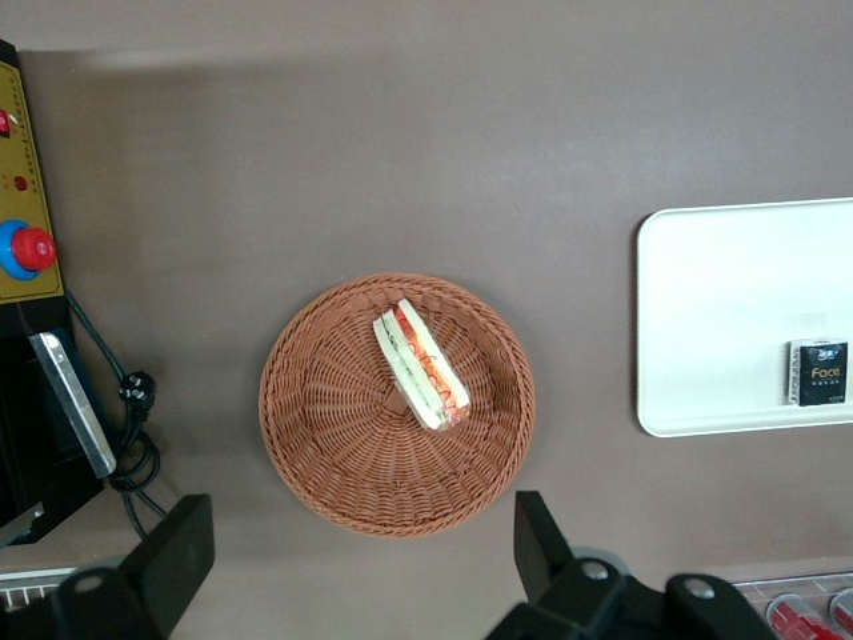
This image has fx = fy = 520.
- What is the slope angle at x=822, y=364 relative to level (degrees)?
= 5
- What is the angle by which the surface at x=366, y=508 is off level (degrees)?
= 55
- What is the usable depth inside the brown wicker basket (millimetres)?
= 44
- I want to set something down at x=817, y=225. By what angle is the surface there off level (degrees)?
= 0
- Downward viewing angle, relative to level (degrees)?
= 81
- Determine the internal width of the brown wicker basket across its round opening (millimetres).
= 273
